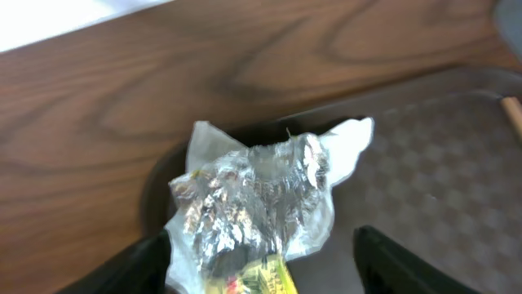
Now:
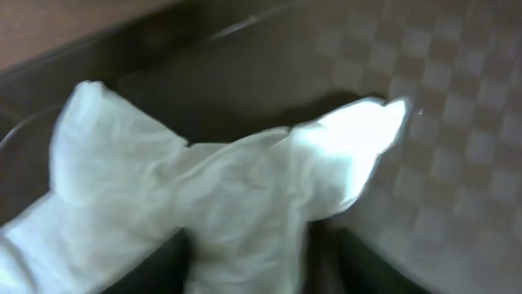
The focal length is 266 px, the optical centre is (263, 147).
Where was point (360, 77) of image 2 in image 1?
[398, 170]
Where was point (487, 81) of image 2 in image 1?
[481, 185]
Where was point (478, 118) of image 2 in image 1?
[473, 208]
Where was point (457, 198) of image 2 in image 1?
[454, 258]
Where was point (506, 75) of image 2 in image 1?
[494, 183]
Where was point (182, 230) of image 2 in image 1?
on the gripper
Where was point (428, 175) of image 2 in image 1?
[436, 240]
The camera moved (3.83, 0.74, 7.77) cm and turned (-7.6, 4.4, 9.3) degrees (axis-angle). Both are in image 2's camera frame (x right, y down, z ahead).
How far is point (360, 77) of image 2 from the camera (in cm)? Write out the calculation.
Match in image 1: (398, 170)
Lens distortion: small
Corrected for the turn = (398, 170) rotated by (7.6, -4.4, -9.3) degrees = (373, 115)
Disparity in y = 115 - 77 = 38 px
Pixels from centre = 115 - 147 = -32 px
Depth = (focal length * move down - pixels from centre * move ahead) / disparity = (266 * 0.74 - (-32) * 7.77) / 38 = (196.84 - (-248.64)) / 38 = 445.48 / 38 = 11.7 cm
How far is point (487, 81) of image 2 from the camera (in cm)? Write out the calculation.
Match in image 1: (481, 185)
Lens distortion: small
Corrected for the turn = (481, 185) rotated by (7.6, -4.4, -9.3) degrees = (449, 117)
Disparity in x = 449 - 487 = -38 px
Pixels from centre = 449 - 263 = 186 px
Depth = (focal length * move right - pixels from centre * move ahead) / disparity = (266 * 3.83 - 186 * 7.77) / (-38) = (1018.78 - 1445.22) / (-38) = -426.44 / (-38) = 11.2 cm
